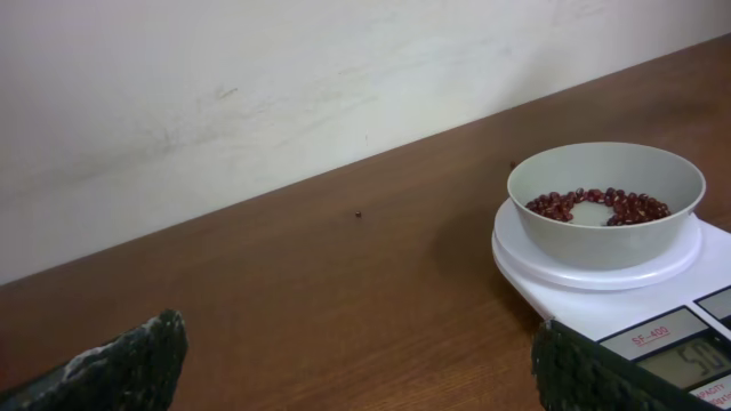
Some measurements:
> Please report the distance between the fingertips and the scale at (651,308). Report lengths in inches. Tell me briefly.
The distance separating the scale at (651,308) from the fingertips is 9.2 in.
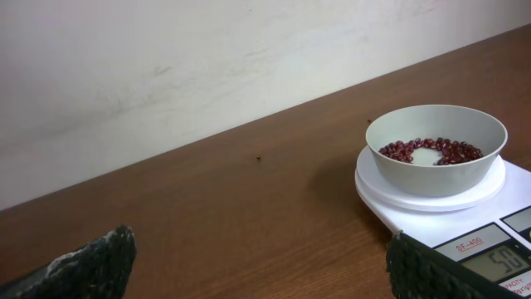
> Please report the distance between the fingertips and the bowl at (456,123). Report lengths in inches. Tell me briefly.
The distance separating the bowl at (456,123) from the fingertips is 11.7 in.
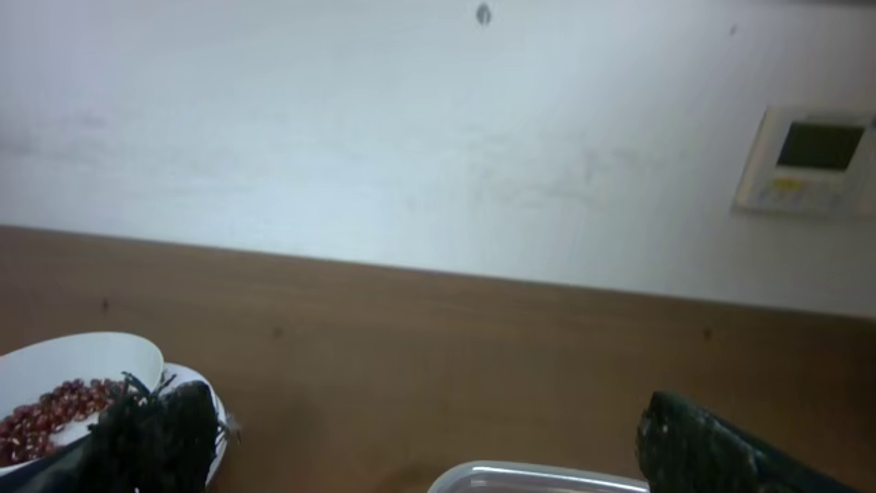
> Please report the distance between the fingertips and the white bowl at (96,355). Report lengths in inches. Tell me briefly.
The distance separating the white bowl at (96,355) from the fingertips is 13.6 in.
